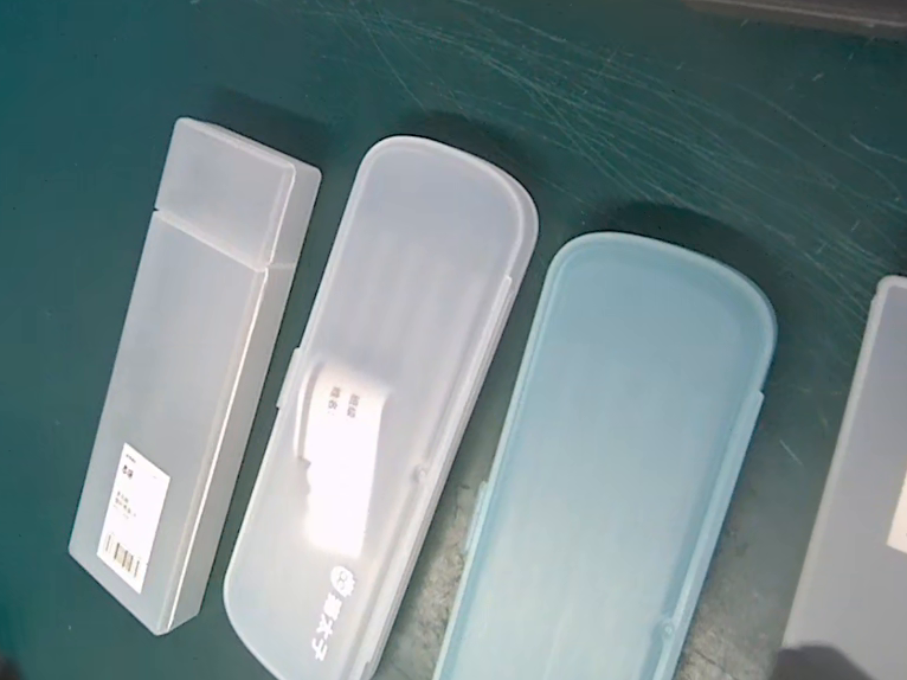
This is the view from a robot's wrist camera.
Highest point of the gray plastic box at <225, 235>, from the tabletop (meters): 0.019
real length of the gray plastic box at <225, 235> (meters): 0.214
